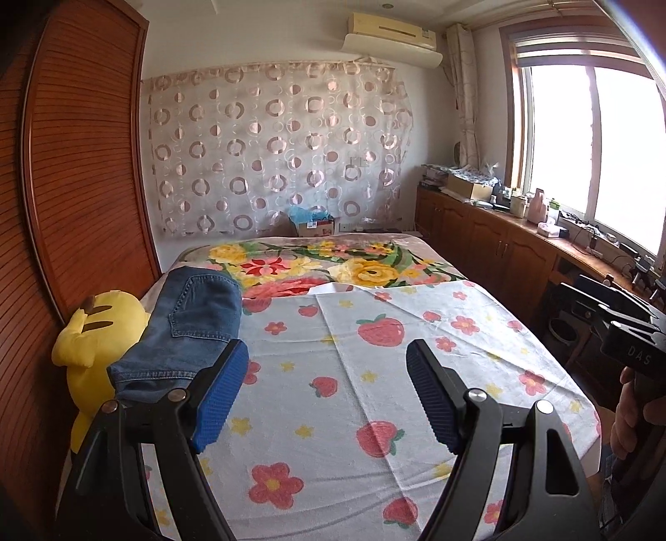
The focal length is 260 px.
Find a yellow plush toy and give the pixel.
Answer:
(98, 333)

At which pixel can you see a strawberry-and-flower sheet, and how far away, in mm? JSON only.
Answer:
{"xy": [375, 375], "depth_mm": 321}

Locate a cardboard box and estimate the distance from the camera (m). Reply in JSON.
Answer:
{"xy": [314, 225], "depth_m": 1.956}

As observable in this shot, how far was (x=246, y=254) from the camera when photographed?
1292mm

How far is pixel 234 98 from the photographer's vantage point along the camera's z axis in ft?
4.98

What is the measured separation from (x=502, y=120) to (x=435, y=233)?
3.873ft

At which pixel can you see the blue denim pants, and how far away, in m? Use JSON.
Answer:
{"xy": [187, 329], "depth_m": 0.319}

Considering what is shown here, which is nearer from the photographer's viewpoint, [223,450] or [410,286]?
[223,450]

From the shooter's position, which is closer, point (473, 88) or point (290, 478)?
point (290, 478)

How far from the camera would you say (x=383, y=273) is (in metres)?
1.16

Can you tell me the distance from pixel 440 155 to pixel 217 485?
2.62 meters

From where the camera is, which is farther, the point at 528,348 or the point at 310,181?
the point at 310,181

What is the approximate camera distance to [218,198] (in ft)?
6.21

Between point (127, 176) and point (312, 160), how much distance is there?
143.4cm

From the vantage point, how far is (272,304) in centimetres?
45.6

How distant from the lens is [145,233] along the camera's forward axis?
1023 mm

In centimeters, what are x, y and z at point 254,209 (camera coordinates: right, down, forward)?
(-59.2, -58.4, 200.3)

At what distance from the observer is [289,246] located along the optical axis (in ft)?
4.63

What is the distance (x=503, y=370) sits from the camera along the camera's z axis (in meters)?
0.30

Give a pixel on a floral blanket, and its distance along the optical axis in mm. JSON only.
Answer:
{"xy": [333, 262], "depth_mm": 1254}

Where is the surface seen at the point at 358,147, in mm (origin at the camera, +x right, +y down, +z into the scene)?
(257, -1086, 1908)

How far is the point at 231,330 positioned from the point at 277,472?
0.672ft
